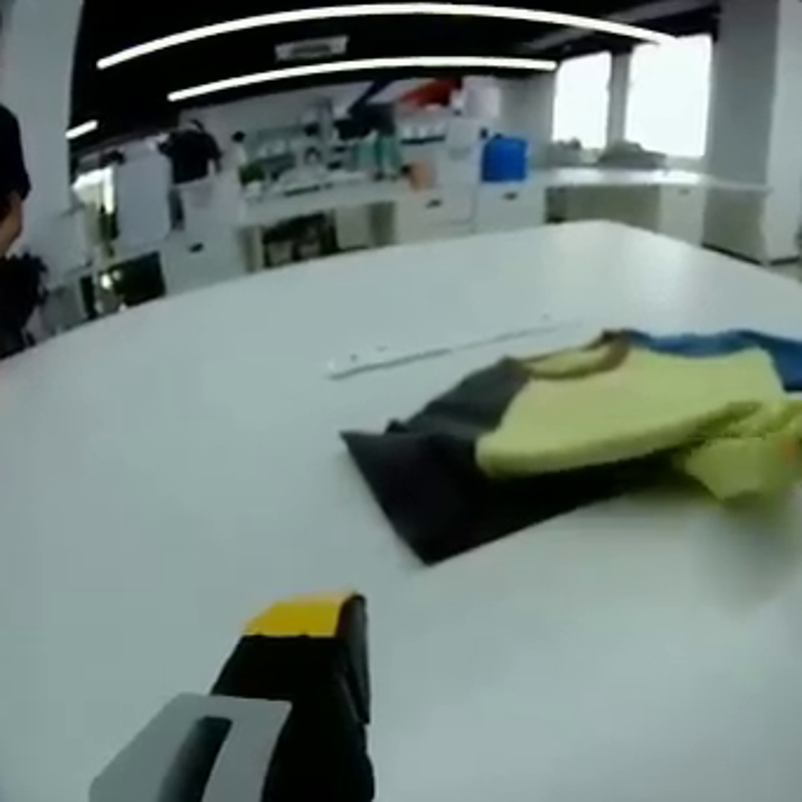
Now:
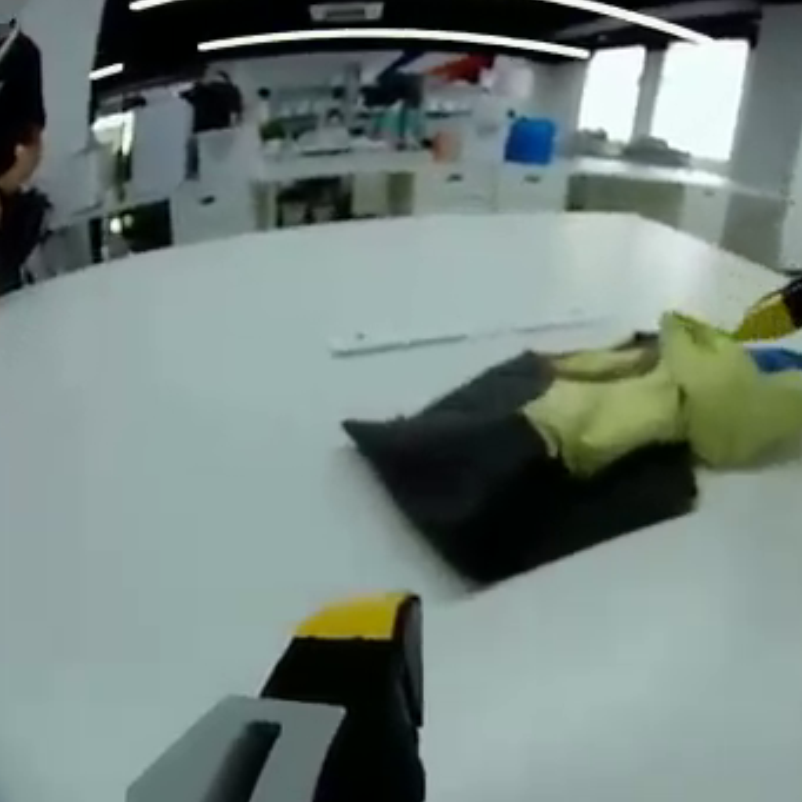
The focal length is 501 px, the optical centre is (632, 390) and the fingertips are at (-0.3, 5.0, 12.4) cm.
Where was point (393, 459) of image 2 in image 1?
[384, 464]
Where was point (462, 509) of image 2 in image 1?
[450, 504]
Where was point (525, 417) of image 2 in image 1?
[503, 416]
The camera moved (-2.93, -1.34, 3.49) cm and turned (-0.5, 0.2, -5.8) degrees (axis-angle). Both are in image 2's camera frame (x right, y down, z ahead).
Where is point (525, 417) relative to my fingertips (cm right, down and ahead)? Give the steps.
Same point in image 1: (503, 416)
Lens distortion: too large to triangulate
Depth by eye ≈ 25.7 cm
Right of the camera = (x - centre x) × depth / focal length = (525 - 632) × 25.7 / 501 = -5.5 cm
Down from the camera = (y - centre y) × depth / focal length = (417 - 390) × 25.7 / 501 = 1.4 cm
From the fingertips = (right, down, depth) - fingertips = (-5.5, 1.4, 25.7) - (-0.3, 5.0, 12.4) = (-5.2, -3.6, 13.3) cm
Between the fingers? no
